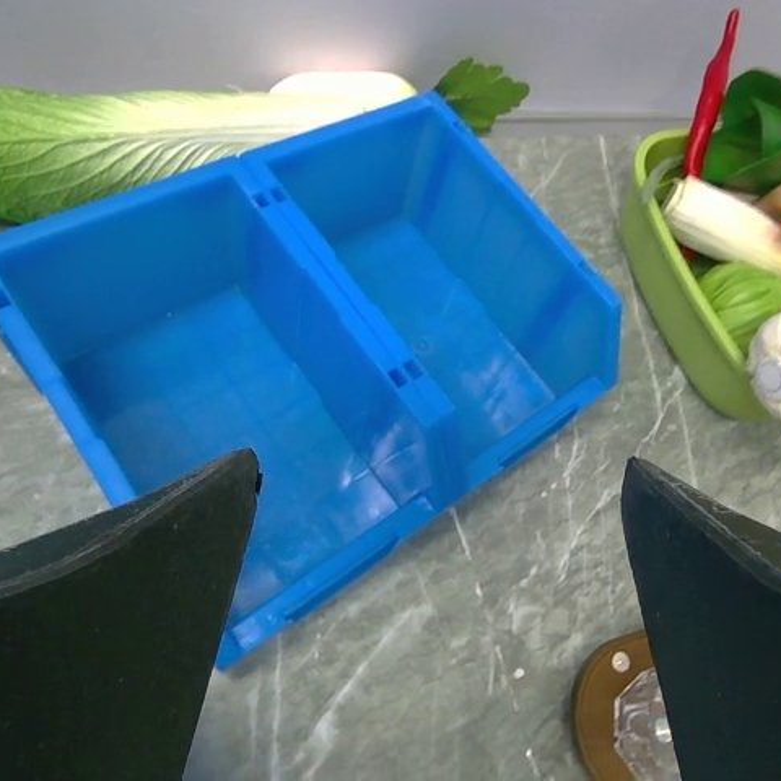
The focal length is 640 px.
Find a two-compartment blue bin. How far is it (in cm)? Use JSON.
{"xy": [344, 300], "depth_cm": 35.3}
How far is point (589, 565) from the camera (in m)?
0.44
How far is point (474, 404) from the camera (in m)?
0.47
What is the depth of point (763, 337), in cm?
41.5
